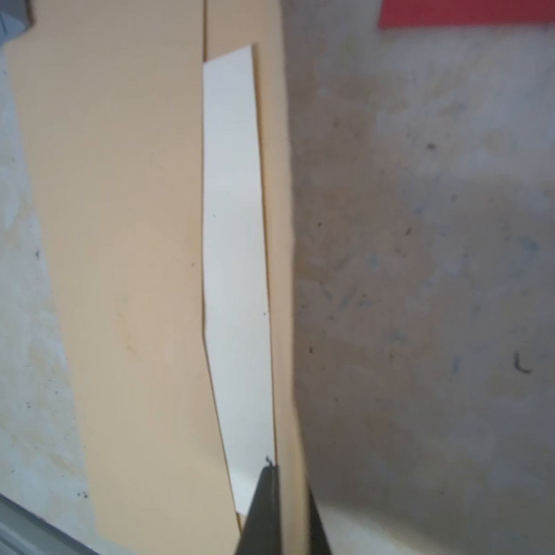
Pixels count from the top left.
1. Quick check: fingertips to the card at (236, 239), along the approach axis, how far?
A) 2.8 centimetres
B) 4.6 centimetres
A) 2.8 centimetres
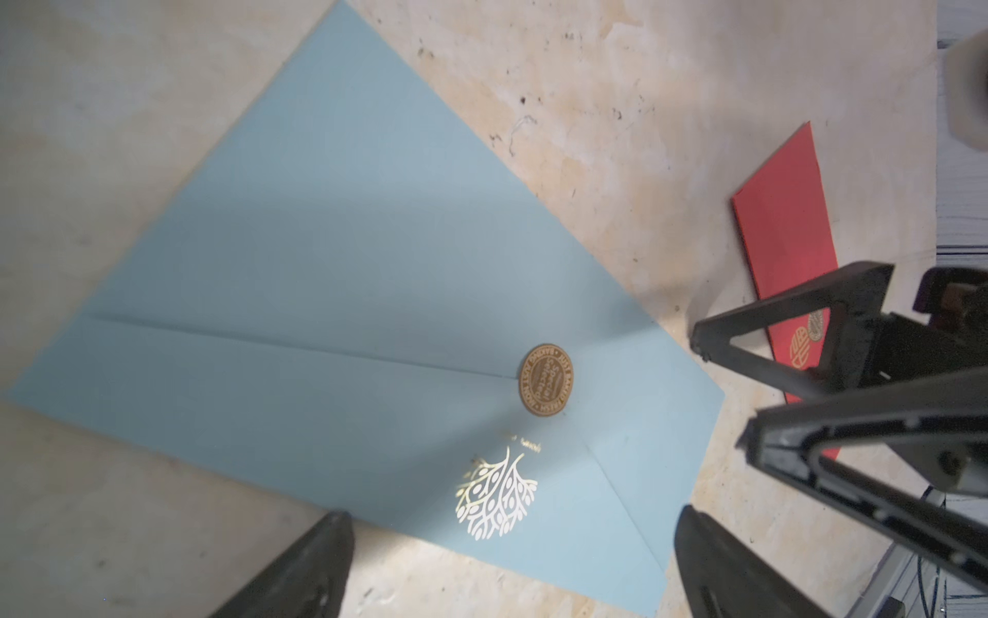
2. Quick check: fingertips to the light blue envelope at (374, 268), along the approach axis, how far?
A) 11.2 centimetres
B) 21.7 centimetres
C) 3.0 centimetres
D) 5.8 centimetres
C) 3.0 centimetres
